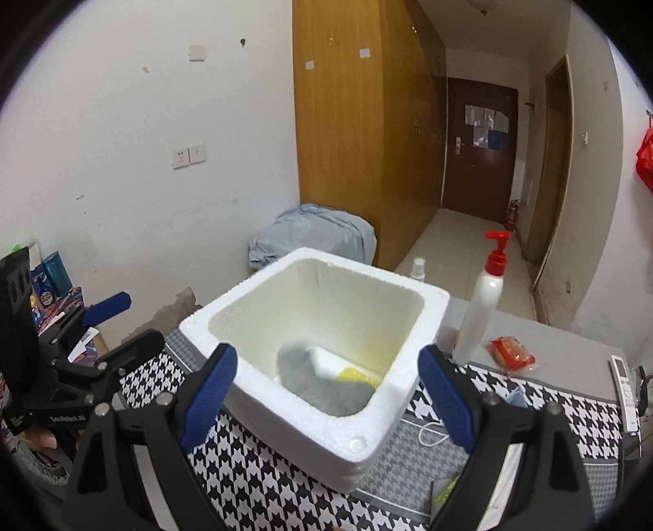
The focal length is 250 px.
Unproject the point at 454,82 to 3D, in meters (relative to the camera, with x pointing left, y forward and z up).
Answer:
(-1.742, 2.307, 2.681)

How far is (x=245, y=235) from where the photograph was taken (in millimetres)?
1330

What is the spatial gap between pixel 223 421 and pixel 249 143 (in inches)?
50.38

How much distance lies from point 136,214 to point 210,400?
41.32 inches

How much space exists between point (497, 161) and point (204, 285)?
3646mm

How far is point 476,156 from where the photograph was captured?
2703 millimetres

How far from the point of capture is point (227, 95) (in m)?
0.904

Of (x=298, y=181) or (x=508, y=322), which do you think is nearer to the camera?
(x=508, y=322)

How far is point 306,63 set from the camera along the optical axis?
1.082m

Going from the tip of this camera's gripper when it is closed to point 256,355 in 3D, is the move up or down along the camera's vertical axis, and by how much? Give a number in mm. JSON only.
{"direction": "down", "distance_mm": 48}

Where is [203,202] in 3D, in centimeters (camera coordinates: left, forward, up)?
(58.4, 104.1, 35.5)

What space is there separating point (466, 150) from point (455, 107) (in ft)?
2.133

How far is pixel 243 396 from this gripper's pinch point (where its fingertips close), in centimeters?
7.3

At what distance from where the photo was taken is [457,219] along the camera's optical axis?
3003 mm

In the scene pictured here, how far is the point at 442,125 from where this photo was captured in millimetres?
2467

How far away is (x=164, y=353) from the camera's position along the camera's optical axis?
0.351 meters

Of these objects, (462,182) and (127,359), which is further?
(462,182)

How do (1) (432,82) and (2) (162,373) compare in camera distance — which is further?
(1) (432,82)

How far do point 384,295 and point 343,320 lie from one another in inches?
2.81

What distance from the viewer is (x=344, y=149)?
1280 mm

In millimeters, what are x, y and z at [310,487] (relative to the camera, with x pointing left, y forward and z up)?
(18, 194, -219)

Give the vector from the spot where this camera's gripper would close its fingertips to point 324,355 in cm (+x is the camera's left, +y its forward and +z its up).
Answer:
(0.5, 20.5, -7.0)

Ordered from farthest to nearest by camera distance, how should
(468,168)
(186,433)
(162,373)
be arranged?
(468,168) → (162,373) → (186,433)

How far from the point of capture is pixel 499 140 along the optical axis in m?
2.397

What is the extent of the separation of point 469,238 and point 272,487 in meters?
2.914

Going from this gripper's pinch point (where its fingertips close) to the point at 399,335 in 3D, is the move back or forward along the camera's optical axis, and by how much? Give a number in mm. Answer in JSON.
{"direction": "forward", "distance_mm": 121}

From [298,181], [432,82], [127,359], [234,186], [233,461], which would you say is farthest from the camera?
[432,82]
